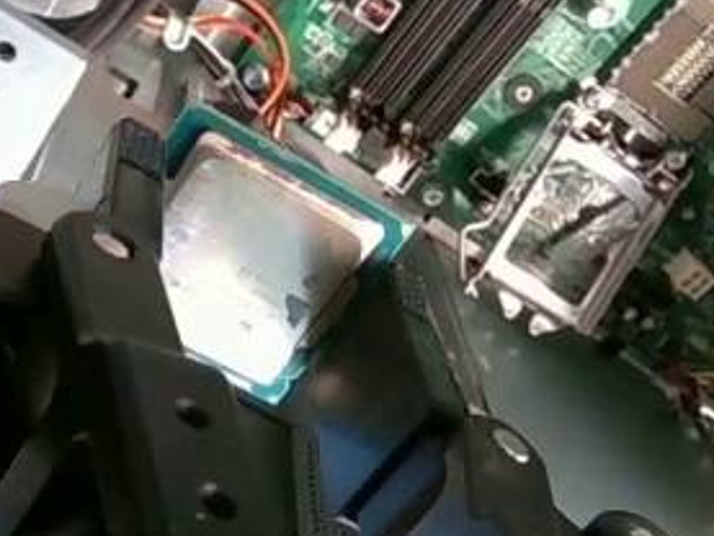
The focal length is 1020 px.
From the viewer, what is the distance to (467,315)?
328 millimetres

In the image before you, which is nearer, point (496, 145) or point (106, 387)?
point (106, 387)

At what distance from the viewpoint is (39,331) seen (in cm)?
10.3

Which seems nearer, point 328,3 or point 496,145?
point 328,3

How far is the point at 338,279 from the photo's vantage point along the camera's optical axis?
153mm

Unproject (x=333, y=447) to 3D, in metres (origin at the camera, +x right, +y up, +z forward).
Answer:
(-0.003, -0.025, 0.140)

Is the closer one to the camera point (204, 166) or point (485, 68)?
point (204, 166)

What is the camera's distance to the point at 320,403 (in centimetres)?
15.0

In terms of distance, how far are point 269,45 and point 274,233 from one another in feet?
0.563

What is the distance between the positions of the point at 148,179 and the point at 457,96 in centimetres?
21.3

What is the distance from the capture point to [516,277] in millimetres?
343

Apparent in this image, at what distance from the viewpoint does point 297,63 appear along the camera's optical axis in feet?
1.073

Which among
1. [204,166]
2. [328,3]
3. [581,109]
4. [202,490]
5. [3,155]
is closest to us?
[202,490]

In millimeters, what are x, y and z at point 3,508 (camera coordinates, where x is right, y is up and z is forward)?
(-34, -23, 94)

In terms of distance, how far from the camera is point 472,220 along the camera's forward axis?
0.358m

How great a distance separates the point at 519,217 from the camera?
336mm

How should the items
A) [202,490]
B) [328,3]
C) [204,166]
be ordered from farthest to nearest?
1. [328,3]
2. [204,166]
3. [202,490]

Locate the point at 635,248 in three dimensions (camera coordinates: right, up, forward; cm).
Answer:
(9.0, 0.6, 35.5)

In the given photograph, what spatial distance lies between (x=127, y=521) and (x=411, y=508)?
0.052 metres

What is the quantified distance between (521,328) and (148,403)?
27.7cm

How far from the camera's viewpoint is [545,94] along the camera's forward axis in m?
0.342

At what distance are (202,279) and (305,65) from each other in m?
0.190

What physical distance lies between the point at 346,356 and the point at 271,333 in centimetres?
1.3
